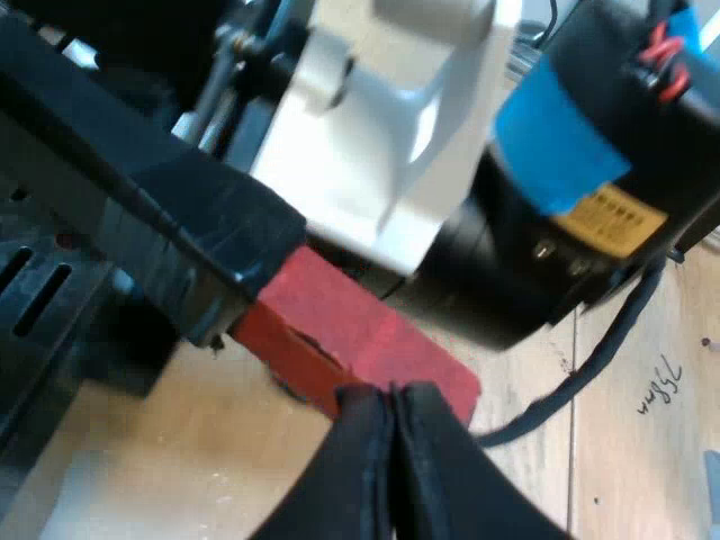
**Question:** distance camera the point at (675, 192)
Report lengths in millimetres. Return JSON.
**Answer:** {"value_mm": 176}

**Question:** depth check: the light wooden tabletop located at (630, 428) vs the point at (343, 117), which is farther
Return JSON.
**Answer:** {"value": "light wooden tabletop located at (630, 428)"}

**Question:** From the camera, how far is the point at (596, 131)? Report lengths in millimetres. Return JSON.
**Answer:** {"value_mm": 173}

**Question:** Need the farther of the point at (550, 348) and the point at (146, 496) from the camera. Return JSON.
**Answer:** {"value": "point at (550, 348)"}

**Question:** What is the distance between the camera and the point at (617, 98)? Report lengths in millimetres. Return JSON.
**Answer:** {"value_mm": 168}

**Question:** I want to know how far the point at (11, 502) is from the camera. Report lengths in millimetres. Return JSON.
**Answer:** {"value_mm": 234}

